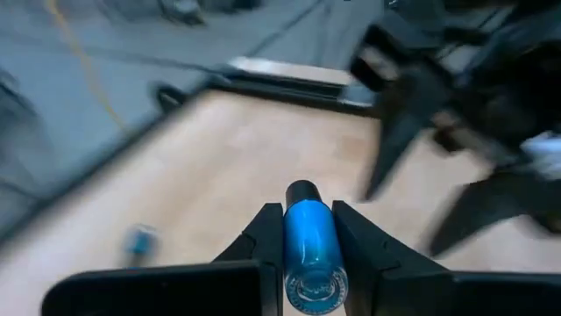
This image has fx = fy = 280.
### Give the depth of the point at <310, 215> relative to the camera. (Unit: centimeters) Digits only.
8.9

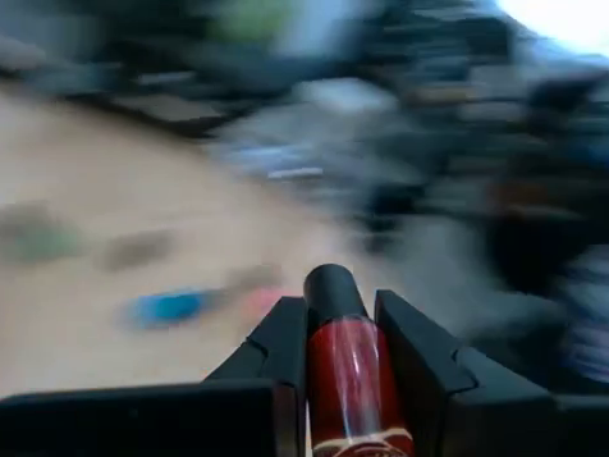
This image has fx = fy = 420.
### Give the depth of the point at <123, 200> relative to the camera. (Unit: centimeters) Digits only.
45.7

